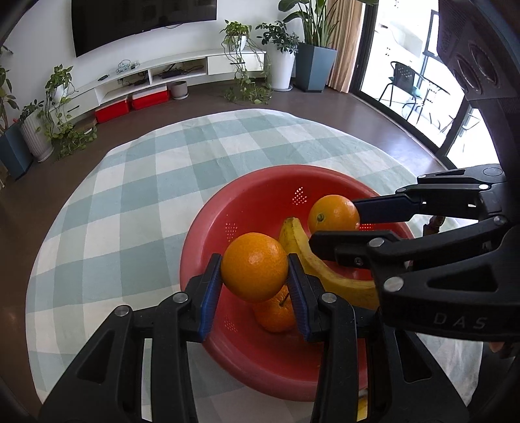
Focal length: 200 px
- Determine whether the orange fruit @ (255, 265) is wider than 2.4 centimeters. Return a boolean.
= true
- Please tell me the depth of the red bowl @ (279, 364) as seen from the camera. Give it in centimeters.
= 9.7
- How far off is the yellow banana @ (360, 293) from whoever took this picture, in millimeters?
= 116
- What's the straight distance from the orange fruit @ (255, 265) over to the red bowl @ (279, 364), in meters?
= 0.071
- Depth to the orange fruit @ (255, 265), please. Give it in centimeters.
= 9.7
